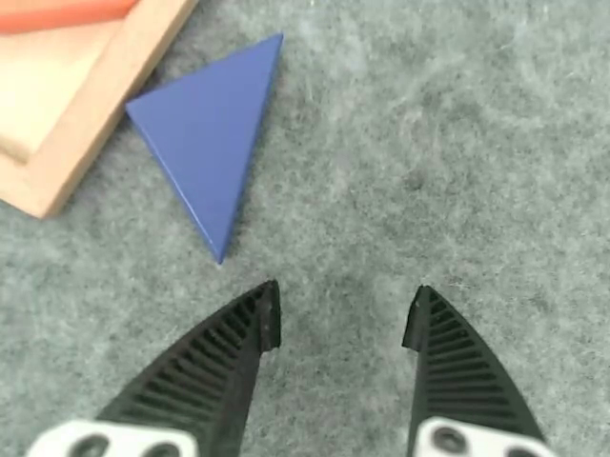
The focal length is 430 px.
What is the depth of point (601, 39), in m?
0.15
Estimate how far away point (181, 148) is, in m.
0.11
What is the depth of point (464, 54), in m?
0.14
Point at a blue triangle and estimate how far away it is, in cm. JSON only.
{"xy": [197, 123], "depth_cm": 11.4}
